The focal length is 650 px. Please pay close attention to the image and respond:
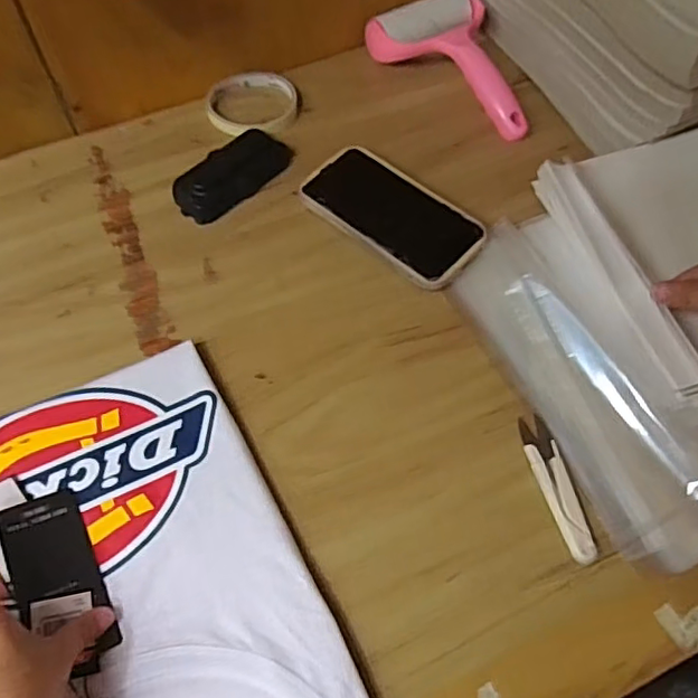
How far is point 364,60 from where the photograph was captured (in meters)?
0.666

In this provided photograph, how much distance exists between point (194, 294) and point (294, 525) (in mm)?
210

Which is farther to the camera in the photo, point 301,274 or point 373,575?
point 301,274

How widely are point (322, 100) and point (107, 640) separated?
511 mm

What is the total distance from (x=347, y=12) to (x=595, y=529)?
1.733 feet

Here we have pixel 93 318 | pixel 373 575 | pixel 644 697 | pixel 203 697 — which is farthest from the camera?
pixel 644 697

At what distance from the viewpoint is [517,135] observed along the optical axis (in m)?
0.609

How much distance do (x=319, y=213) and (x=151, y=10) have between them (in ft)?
0.760

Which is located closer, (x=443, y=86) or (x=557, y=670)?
(x=557, y=670)

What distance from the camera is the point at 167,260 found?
1.785ft

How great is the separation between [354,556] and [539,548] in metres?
0.122

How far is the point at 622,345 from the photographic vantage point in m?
0.505

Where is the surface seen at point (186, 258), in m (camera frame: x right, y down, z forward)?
(-0.138, -0.076, 0.545)

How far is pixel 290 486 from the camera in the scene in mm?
446

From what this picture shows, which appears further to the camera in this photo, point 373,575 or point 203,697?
point 373,575

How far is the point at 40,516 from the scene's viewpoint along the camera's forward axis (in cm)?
41.9

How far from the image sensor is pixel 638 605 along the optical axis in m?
0.410

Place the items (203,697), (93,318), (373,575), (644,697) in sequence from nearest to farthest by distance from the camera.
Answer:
(203,697), (373,575), (93,318), (644,697)

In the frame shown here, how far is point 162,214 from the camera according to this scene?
22.43 inches

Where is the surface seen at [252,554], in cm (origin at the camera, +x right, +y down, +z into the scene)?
(-6.2, 13.1, 41.0)

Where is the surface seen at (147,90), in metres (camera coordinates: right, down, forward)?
(-0.196, -0.251, 0.624)

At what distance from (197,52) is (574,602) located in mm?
566

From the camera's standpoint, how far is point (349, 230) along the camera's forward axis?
549 mm
